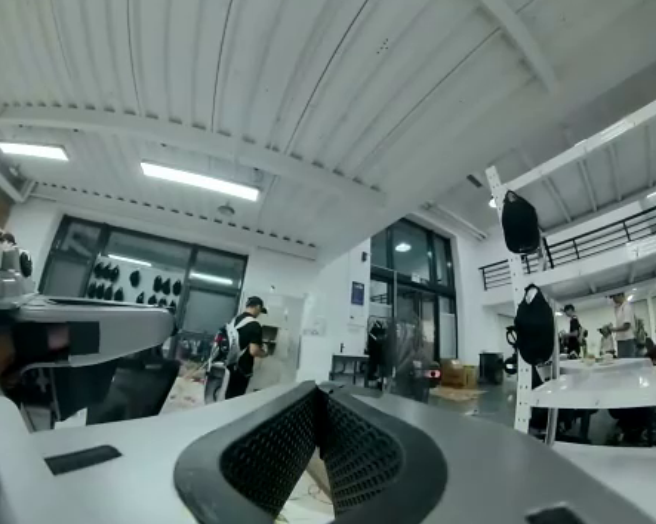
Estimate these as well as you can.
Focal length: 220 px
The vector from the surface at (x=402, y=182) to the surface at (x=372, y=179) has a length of 1 foot.
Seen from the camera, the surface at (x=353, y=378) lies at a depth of 12 feet.
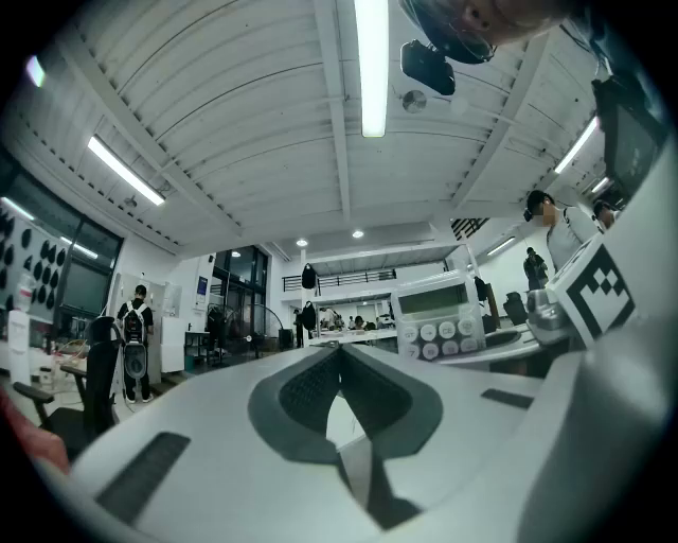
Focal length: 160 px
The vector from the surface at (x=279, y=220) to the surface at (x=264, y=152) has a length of 4 feet.
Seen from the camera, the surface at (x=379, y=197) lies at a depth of 8 feet.
